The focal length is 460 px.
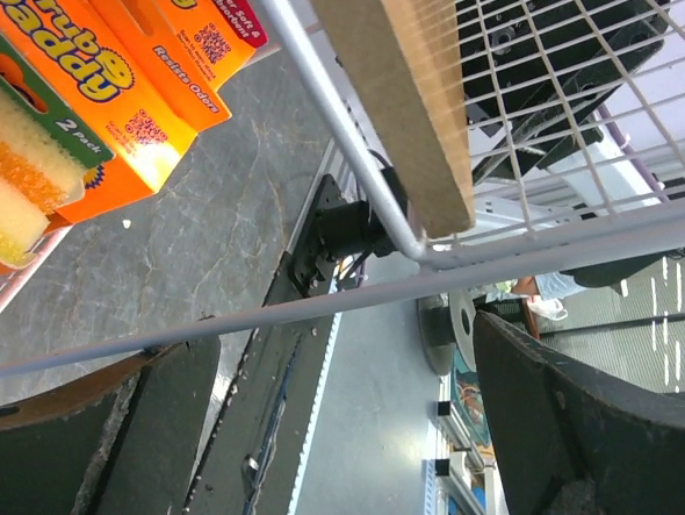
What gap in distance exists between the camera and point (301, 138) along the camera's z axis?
0.598m

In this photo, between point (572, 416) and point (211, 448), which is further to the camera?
point (211, 448)

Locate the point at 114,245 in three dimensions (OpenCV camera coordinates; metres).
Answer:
(-0.155, -0.008, 0.310)

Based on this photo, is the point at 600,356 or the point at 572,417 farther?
the point at 600,356

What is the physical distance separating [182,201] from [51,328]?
0.150 metres

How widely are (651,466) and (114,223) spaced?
0.327 m

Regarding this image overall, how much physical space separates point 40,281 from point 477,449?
919 millimetres

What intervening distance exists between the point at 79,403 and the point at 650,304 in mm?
4500

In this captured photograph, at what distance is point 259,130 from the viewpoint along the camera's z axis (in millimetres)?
509

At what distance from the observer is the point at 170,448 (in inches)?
4.24

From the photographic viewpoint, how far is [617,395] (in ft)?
0.259

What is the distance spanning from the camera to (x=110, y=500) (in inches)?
3.21

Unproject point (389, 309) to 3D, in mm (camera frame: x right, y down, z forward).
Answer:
(77, 86, 746)

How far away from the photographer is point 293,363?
462 millimetres

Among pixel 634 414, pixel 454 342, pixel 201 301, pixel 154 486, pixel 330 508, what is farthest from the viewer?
pixel 454 342

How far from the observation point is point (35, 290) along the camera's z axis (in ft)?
0.846

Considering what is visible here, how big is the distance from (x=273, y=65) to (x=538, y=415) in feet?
1.849

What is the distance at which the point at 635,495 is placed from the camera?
63 mm

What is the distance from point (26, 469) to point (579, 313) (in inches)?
176.13

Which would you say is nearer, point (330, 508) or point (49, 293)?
point (49, 293)

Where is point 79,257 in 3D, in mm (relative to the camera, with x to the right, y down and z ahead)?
(-165, 0, 286)

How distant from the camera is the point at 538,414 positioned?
96 mm

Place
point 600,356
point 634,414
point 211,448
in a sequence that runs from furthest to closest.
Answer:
point 600,356 → point 211,448 → point 634,414
